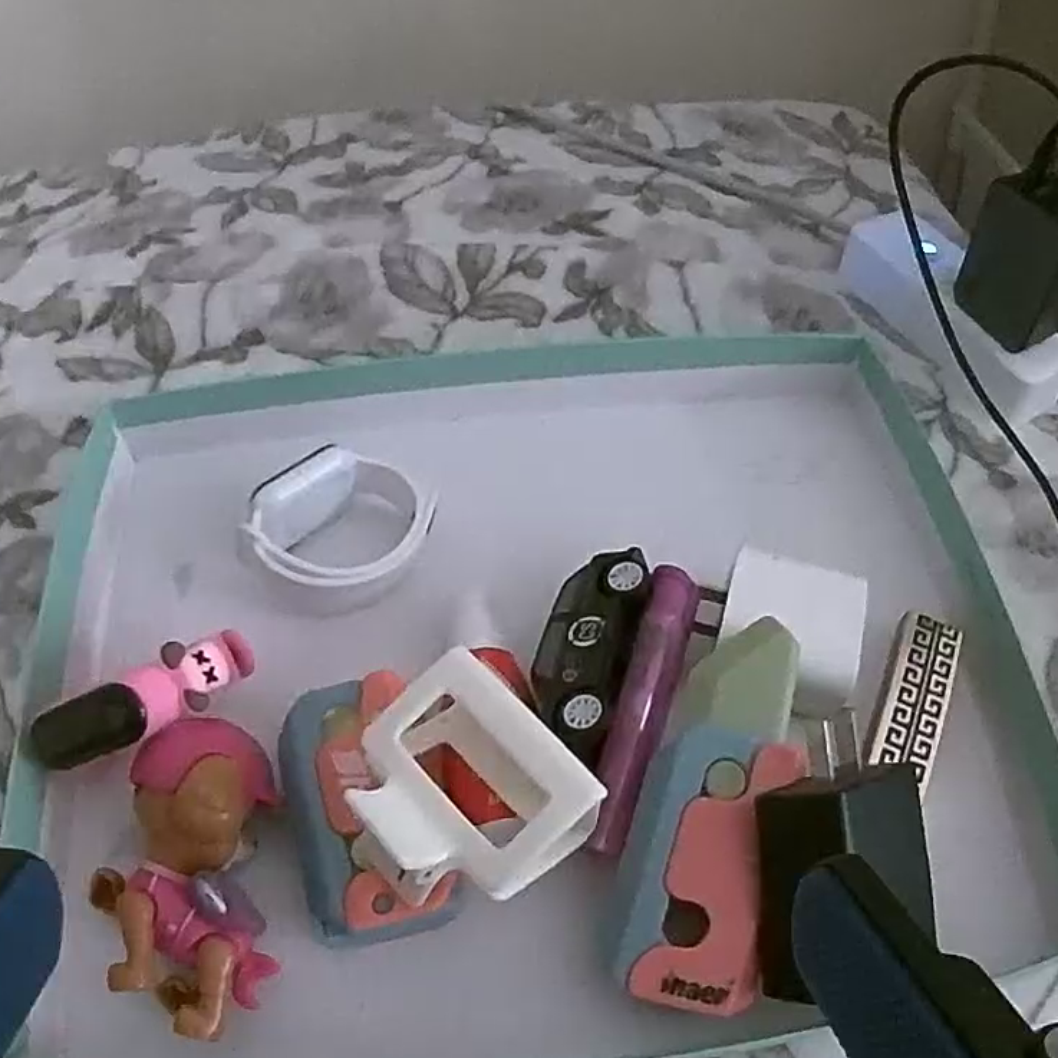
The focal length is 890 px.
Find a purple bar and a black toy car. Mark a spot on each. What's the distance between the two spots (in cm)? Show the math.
Purple bar: at (640, 715), depth ≈ 22.0 cm
Black toy car: at (590, 651), depth ≈ 23.0 cm
Offset in the image plane ≈ 2.0 cm
Depth offset = 23.0 - 22.0 = 1.0 cm
Distance = sqrt(offset in the image plane^2 + depth offset^2) = sqrt(2.0^2 + 1.0^2) = 2.2 cm
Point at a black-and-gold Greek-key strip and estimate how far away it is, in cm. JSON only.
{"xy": [920, 701], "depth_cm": 22.7}
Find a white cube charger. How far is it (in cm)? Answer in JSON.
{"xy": [798, 629], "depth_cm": 23.1}
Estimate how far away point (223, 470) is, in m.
0.32
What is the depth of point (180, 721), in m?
0.22
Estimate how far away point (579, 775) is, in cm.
18.8
